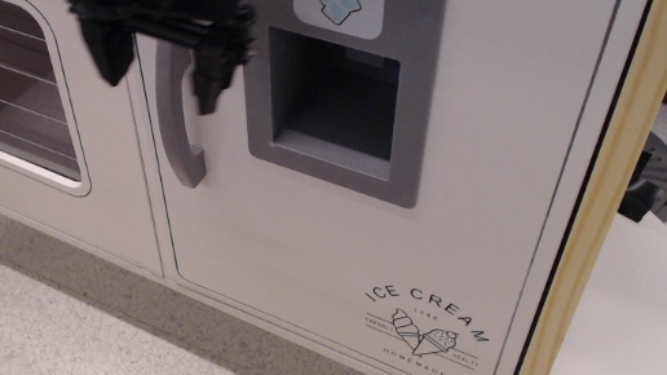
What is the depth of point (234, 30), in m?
0.387
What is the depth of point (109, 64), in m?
0.421
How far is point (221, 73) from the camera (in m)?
0.391
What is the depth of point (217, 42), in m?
0.382
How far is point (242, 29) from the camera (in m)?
0.371
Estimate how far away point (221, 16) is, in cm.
37.2
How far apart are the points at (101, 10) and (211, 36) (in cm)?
6.1
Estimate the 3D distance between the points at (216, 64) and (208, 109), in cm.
3.9
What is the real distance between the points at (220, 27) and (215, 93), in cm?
3.7
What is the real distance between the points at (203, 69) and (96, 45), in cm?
6.2
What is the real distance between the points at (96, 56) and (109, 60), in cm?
0.7
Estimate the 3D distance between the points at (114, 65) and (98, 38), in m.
0.025
